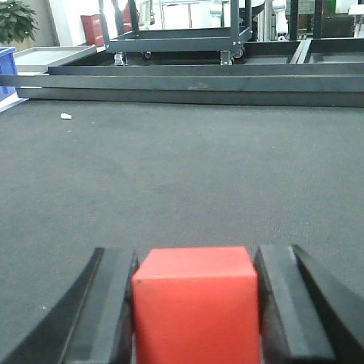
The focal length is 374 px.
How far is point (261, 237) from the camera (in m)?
0.53
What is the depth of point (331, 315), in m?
0.08
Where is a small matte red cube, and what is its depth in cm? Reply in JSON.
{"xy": [196, 304], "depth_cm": 9.7}
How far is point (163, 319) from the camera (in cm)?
9.8
